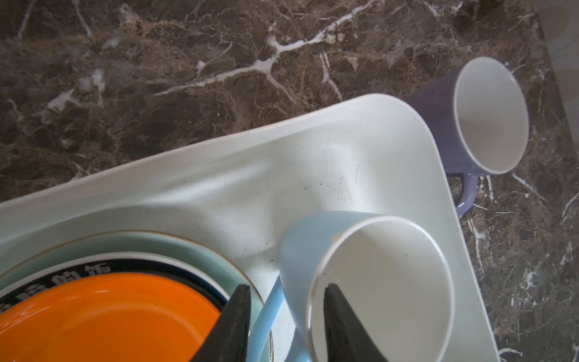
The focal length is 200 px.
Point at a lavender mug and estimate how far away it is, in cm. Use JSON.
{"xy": [471, 107], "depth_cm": 19.5}
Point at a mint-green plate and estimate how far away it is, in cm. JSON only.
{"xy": [169, 245], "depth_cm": 14.3}
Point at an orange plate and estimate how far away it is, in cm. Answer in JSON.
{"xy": [119, 317], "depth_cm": 12.1}
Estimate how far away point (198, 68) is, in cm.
18.1
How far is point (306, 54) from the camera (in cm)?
21.3
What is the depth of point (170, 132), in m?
0.17
